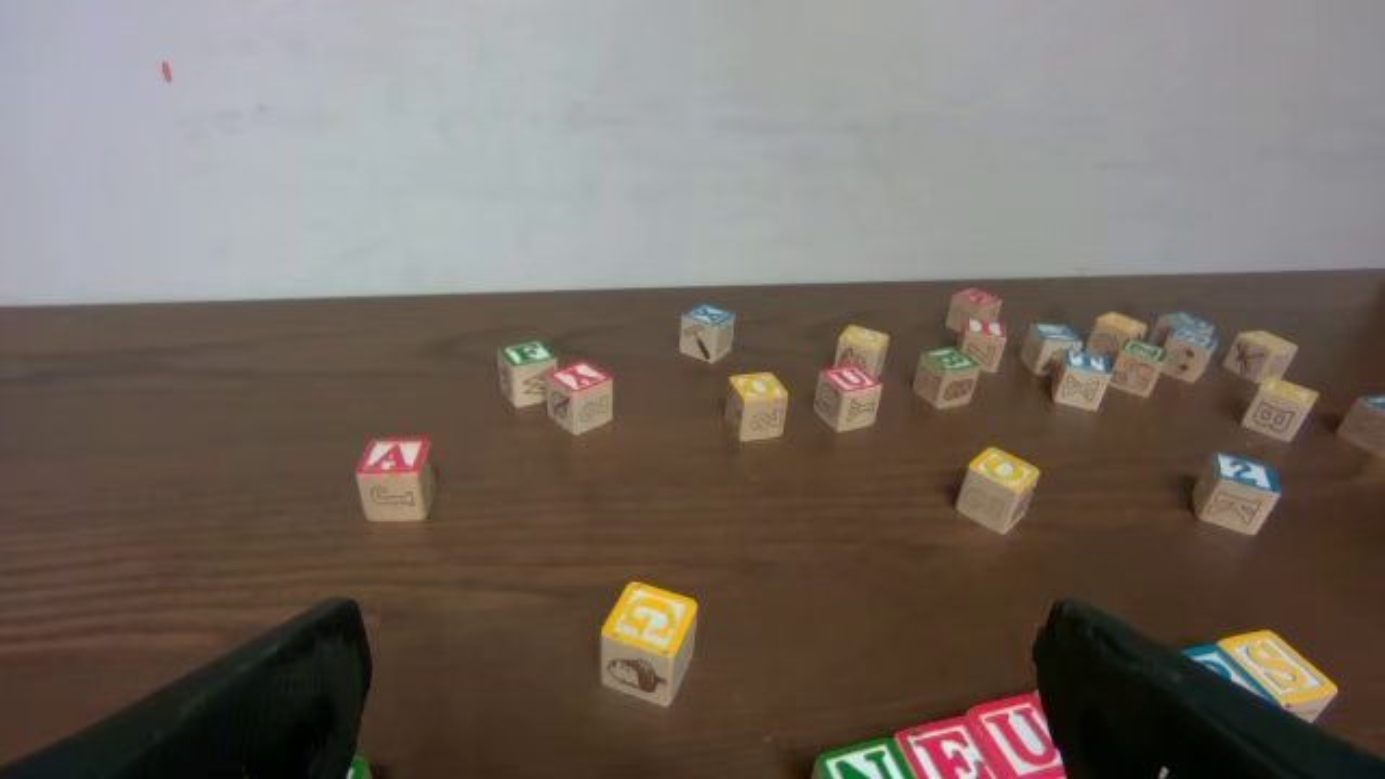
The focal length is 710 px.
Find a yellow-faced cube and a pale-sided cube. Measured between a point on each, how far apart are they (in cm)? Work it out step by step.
Yellow-faced cube: at (652, 624), depth: about 27.0 cm
Pale-sided cube: at (392, 468), depth: about 33.9 cm
Offset in the image plane: about 14.0 cm
Depth offset = 33.9 - 27.0 = 6.9 cm
Straight-line distance = sqrt(offset in the image plane^2 + depth offset^2) = sqrt(14.0^2 + 6.9^2) = 15.6 cm
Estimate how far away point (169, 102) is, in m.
0.485
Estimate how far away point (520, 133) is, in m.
0.545
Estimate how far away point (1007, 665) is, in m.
0.302
